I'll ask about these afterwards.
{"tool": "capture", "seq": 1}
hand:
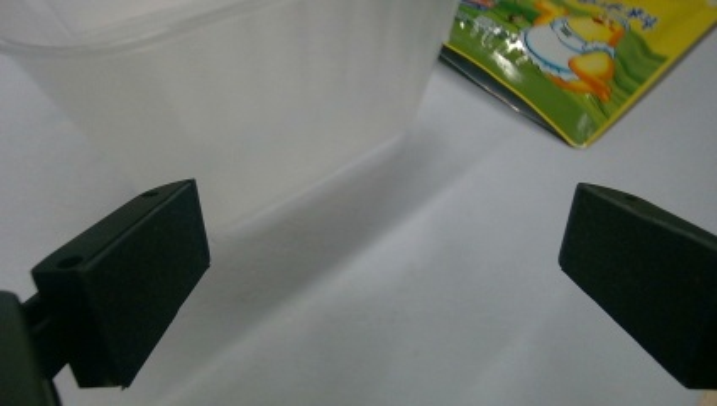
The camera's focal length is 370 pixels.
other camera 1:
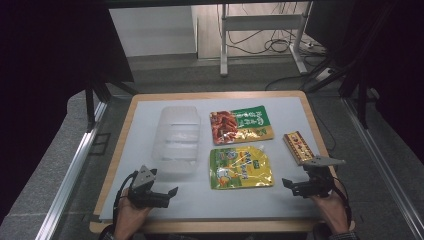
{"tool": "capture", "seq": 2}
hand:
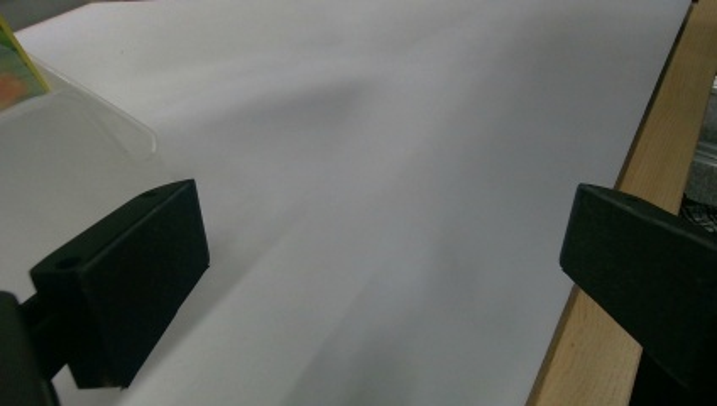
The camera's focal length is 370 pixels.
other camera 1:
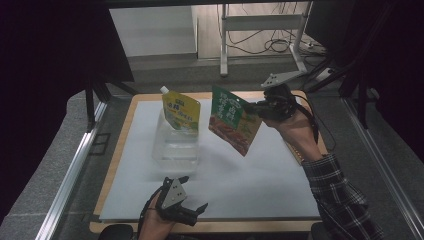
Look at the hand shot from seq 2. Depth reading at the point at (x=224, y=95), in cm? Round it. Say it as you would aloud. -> Twenty-six centimetres
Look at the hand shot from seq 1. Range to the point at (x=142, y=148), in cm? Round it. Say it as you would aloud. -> Ten centimetres
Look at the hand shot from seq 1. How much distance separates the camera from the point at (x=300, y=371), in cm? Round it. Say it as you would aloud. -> Twelve centimetres
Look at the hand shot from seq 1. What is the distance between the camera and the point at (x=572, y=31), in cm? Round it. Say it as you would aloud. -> Twenty-one centimetres
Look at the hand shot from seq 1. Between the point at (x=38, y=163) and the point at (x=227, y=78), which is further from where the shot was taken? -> The point at (x=38, y=163)
